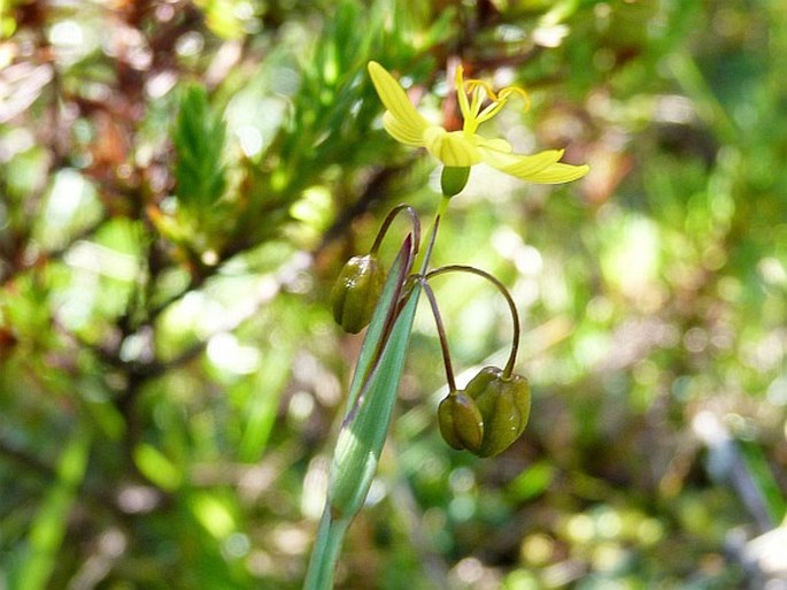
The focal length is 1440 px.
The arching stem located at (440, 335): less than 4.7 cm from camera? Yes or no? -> No
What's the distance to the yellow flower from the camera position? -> The camera is 11.1 cm from the yellow flower.
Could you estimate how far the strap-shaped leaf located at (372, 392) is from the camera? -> 10.7 cm.
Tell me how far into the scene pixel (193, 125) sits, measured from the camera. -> Depth: 13.8 cm.
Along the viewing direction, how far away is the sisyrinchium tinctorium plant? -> I'd say 11.0 cm.
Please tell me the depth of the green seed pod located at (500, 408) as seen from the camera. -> That's 11.7 cm.
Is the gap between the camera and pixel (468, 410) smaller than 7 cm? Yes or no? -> No
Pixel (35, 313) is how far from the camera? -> 15.9 cm from the camera.
